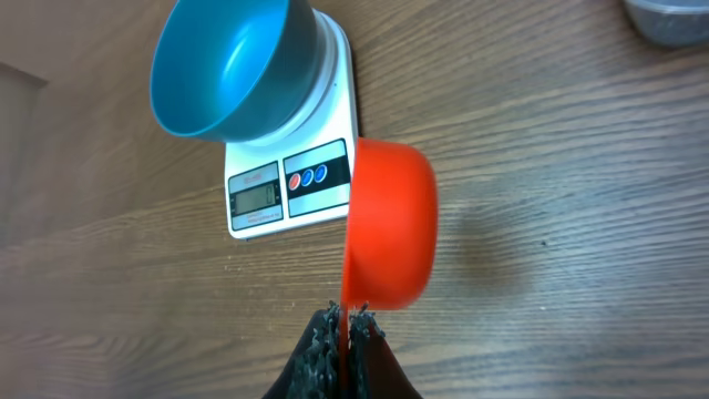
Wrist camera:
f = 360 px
**Question:** If I'm looking through this camera, how far away is point column 242, row 104, in cm? Format: JSON
**Answer:** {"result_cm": 25.0}

**Question:** Checking: how far is point column 469, row 102 from point column 603, row 377, in cm? Format: JSON
**Answer:** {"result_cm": 19.3}

**Question:** From where this photo was taken, how far away is point column 469, row 102, in cm? Format: JSON
**Answer:** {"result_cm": 27.1}

**Question:** From where this photo was taken, how far away is point column 649, row 173, in cm? Format: JSON
**Answer:** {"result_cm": 20.4}

